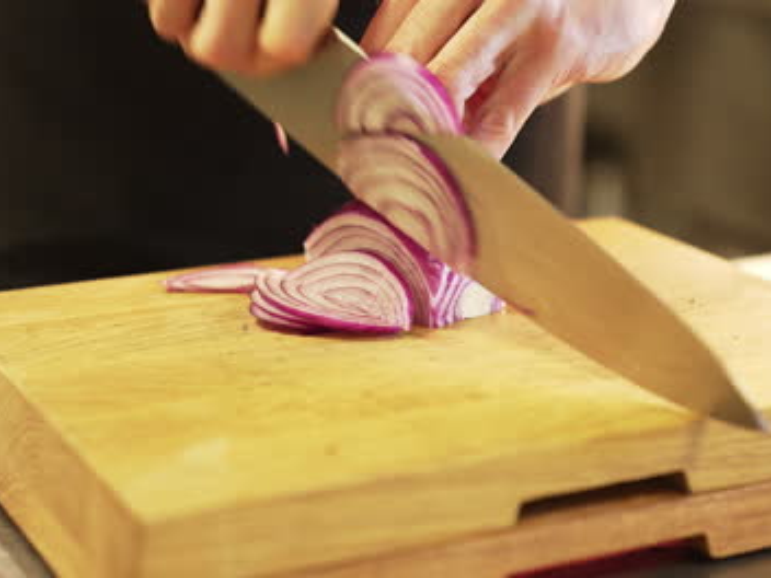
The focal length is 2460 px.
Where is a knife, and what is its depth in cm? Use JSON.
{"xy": [526, 250], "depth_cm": 85.4}
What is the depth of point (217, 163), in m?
1.12
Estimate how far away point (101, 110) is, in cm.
112.6
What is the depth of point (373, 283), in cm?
90.4
